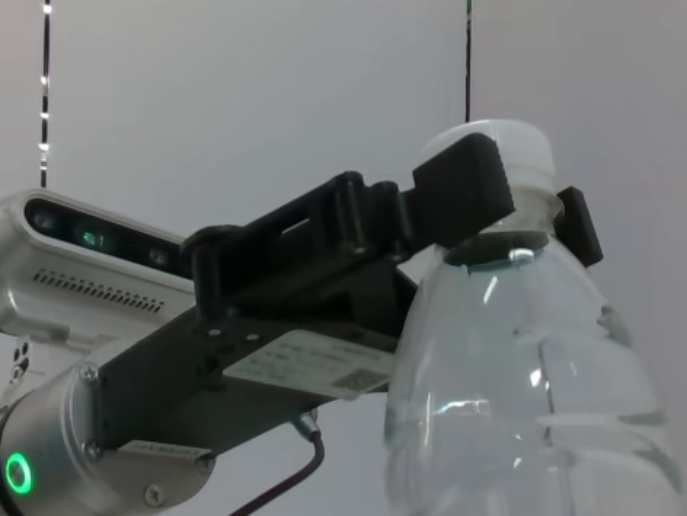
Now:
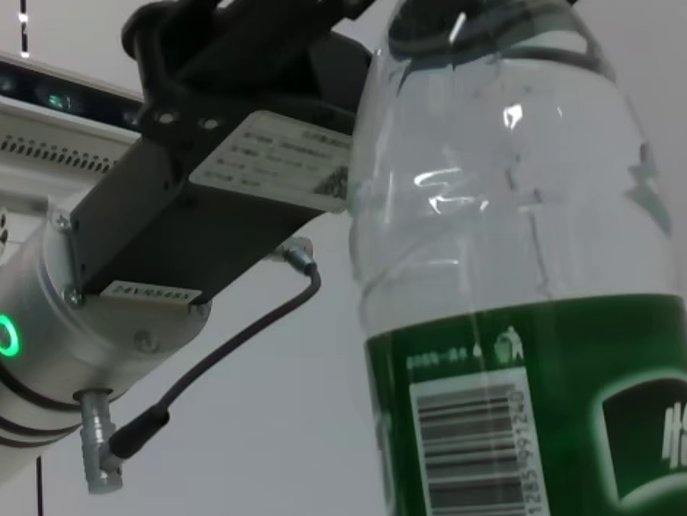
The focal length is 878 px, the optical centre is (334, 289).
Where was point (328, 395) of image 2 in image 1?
[325, 481]
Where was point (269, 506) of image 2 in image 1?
out of view
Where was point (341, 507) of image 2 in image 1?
out of view
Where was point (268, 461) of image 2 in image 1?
out of view
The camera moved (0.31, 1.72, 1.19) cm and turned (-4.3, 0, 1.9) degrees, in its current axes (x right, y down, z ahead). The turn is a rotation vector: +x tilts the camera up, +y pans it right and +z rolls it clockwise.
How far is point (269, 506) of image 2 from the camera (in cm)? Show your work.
In image 1: out of view, so can't triangulate
Depth ≈ 79.8 cm
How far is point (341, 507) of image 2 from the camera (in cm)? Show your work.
In image 1: out of view, so can't triangulate
Depth ≈ 82.1 cm
